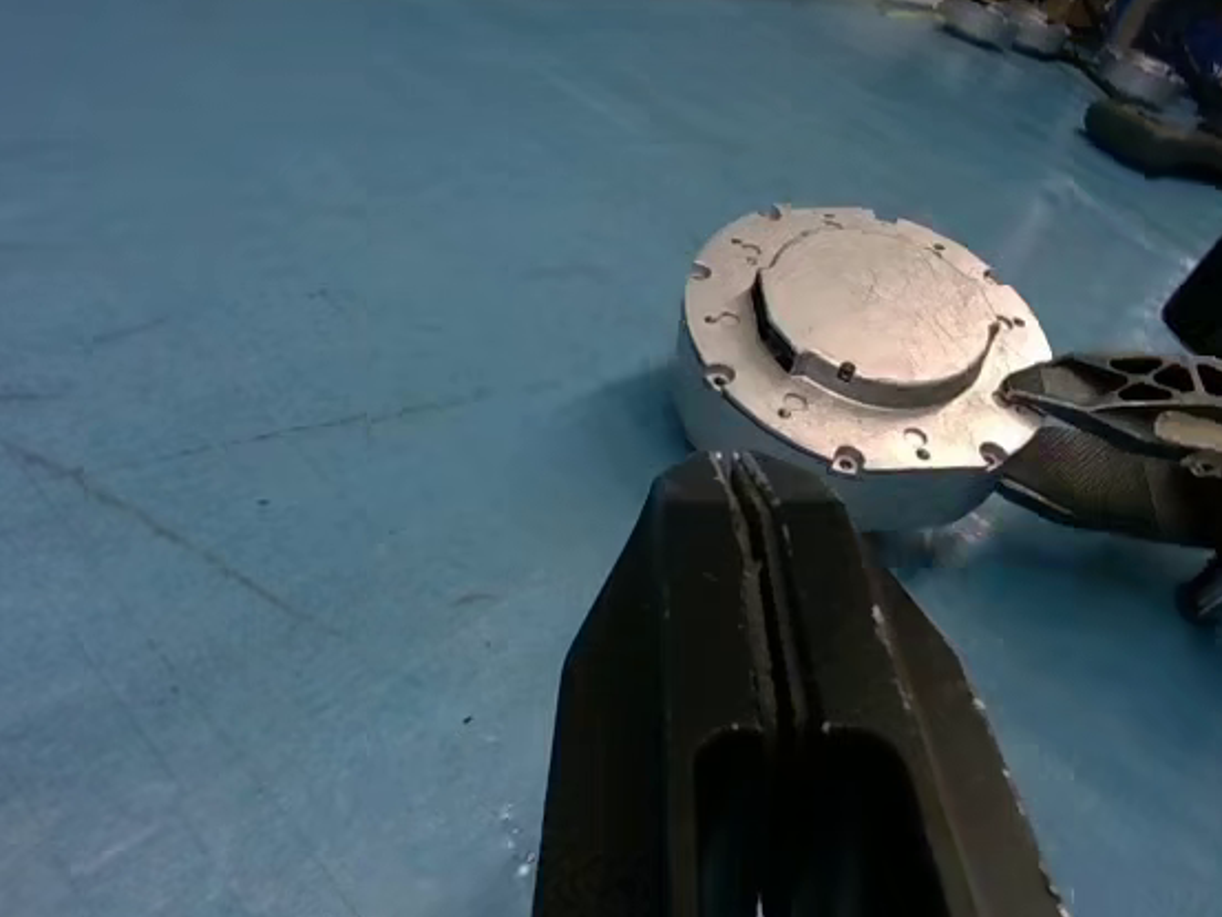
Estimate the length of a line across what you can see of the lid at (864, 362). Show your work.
Physical span ≈ 8.8 cm
Endpoints: (688, 277), (1026, 442)
Span in the image = √((1026 − 688)² + (442 − 277)²) = 376 px
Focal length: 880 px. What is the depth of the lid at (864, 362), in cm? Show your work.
Depth = focal length × physical span / span in the image = 880 × 8.8 / 376 = 20.6 cm
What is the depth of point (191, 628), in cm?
14.7
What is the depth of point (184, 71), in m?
0.306
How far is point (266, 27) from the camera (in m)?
0.356
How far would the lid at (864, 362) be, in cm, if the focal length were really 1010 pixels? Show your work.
Depth = focal length × physical span / span in the image = 1010 × 8.8 / 376 = 23.6 cm
